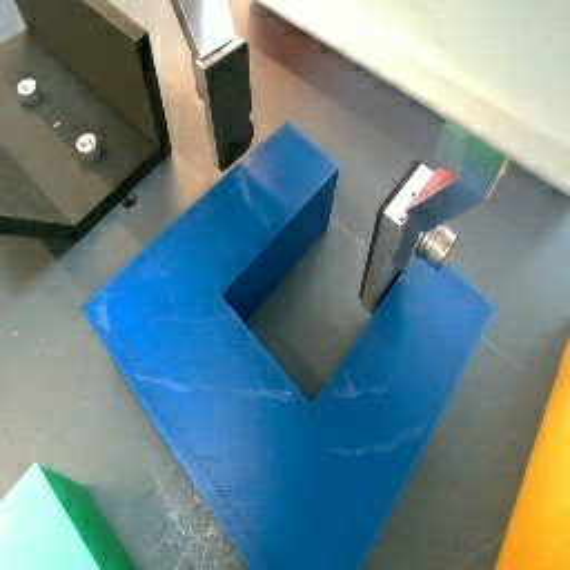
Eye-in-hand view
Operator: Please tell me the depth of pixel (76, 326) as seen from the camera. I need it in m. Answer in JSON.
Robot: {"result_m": 0.142}
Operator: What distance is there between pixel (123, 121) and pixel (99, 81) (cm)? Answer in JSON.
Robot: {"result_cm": 1.9}
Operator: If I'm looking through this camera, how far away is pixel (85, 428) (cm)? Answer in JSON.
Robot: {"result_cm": 12.7}
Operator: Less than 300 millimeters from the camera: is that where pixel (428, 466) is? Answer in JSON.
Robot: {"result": true}
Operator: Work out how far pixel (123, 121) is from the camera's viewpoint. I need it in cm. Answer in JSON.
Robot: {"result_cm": 18.2}
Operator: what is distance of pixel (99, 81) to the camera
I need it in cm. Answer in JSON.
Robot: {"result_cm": 18.0}
